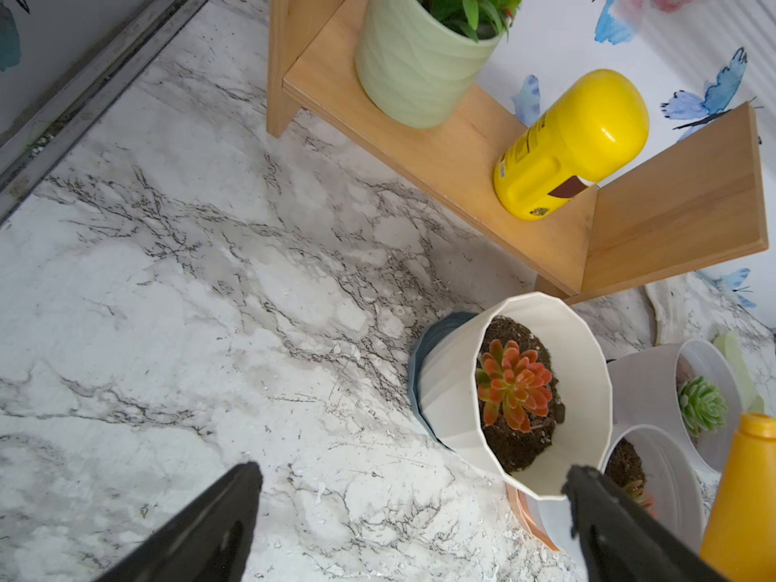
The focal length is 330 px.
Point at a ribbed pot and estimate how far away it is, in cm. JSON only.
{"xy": [419, 65], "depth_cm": 24.1}
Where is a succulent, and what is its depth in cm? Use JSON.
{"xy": [513, 379], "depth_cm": 25.1}
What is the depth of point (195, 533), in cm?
7.3
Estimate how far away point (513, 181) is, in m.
0.305
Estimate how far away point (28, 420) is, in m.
0.211
